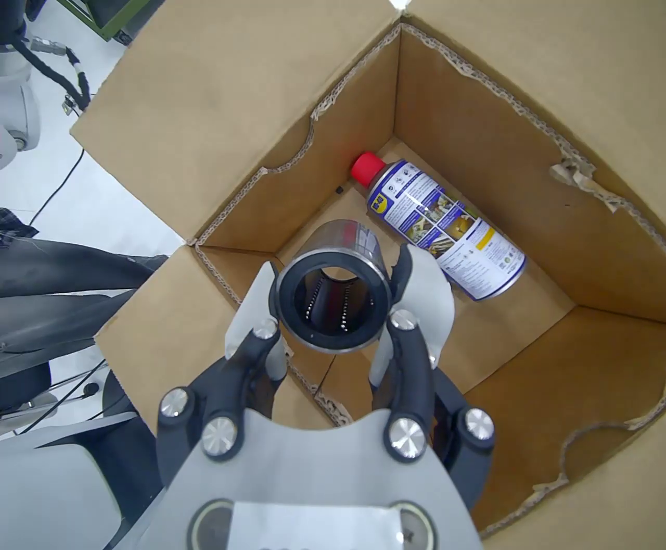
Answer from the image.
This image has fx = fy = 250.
What's the distance between the open cardboard box at [483, 125] and the spray can at [438, 224]? In m, please. About 0.088 meters apart.
Estimate, in the real 3D scene, the distance from point [183, 30] to point [93, 394]. In m, please. Somewhere around 1.447 meters.
How much distance separates the camera from the spray can at [438, 224]? In m, please. Estimated at 0.236 meters.
Please estimate how far point [402, 82] lies from point [210, 275]. In m, please. It comes to 0.231 meters.
Tell me how far into the scene the open cardboard box at [483, 125] sits, measured from the camera. In m, please. I'd estimate 0.179 meters.
